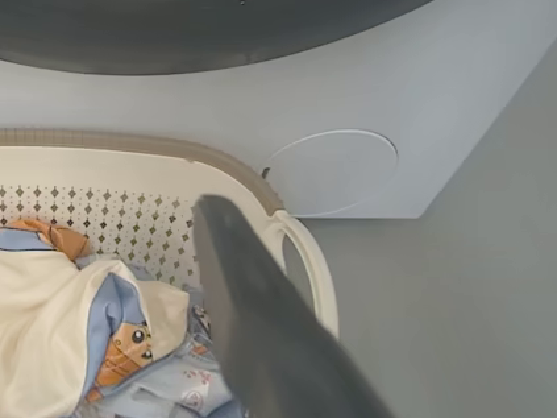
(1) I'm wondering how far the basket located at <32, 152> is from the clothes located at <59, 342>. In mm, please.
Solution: 124 millimeters.
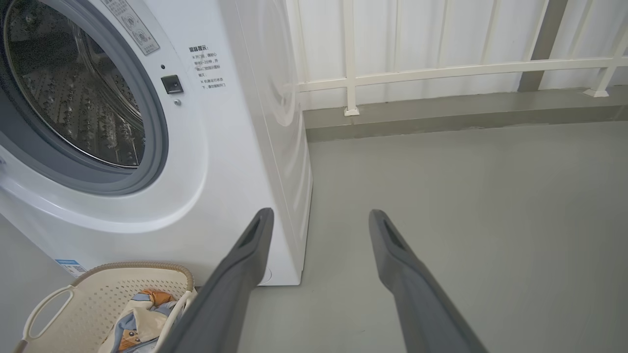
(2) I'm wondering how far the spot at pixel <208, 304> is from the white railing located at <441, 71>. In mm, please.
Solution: 1178 millimeters.
